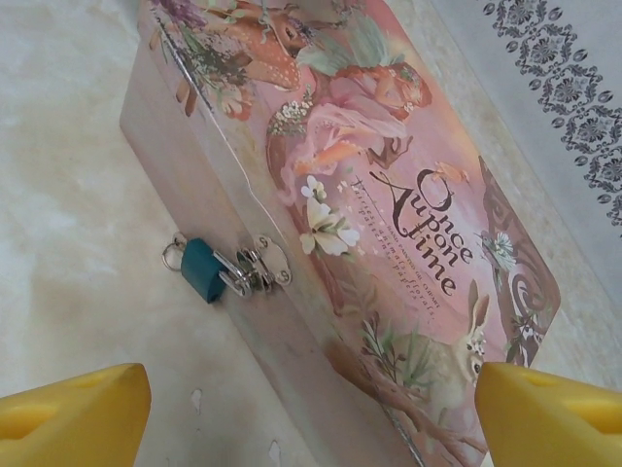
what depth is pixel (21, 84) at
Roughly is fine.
0.19 metres
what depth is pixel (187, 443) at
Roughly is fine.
0.18 metres
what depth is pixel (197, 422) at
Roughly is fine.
0.19 metres
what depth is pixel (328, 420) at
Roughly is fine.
0.18 metres
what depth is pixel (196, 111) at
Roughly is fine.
0.15 metres
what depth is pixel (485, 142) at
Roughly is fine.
0.46 metres
